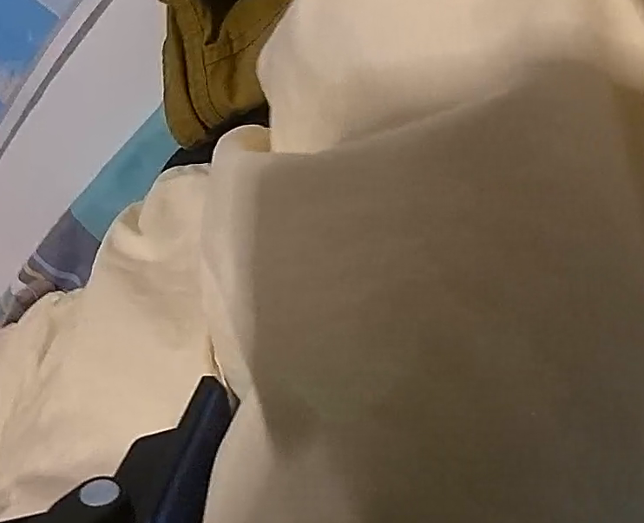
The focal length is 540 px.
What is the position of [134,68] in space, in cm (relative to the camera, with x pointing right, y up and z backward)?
(-15.6, 16.1, -40.8)

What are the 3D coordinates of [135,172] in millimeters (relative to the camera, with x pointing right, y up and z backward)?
(-165, 79, -452)

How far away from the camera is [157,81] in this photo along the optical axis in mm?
418

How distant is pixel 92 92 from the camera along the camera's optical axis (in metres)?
0.416

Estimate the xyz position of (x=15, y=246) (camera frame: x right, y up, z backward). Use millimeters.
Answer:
(-344, 17, -532)

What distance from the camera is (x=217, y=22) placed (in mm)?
266

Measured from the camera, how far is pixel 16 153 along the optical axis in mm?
448

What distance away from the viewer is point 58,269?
0.524 metres

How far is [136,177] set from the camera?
45.3 centimetres

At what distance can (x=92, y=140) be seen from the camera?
44.1 cm

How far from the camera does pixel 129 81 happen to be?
41.5 cm

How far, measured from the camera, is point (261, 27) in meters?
0.264
